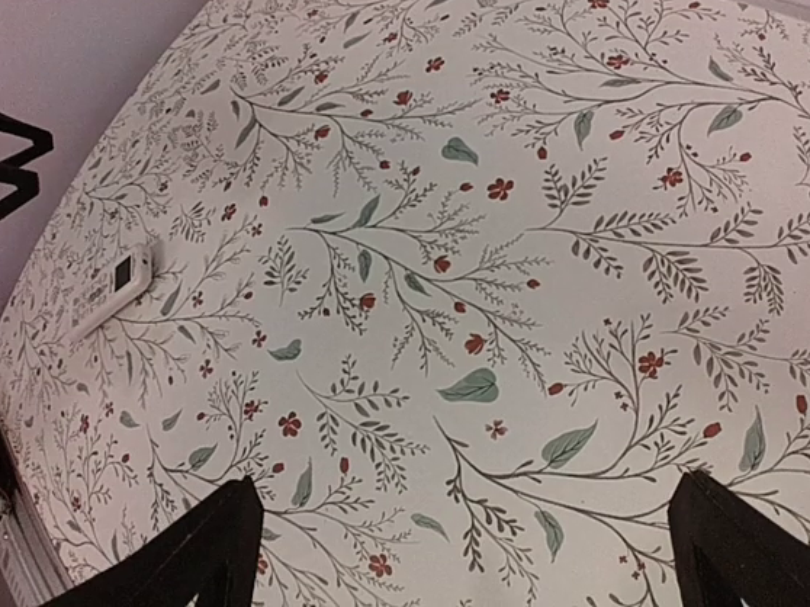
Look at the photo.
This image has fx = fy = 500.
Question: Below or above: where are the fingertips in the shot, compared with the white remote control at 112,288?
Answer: The fingertips appear below the white remote control at 112,288 in the shot.

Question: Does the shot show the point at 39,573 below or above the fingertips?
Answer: In the shot, the point at 39,573 is below the fingertips.

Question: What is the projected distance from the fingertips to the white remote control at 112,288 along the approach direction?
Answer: Roughly 27.4 centimetres ahead of the tips.

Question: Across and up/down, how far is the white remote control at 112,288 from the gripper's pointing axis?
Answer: The gripper should go 31.9 centimetres to the left and 9.9 centimetres down.

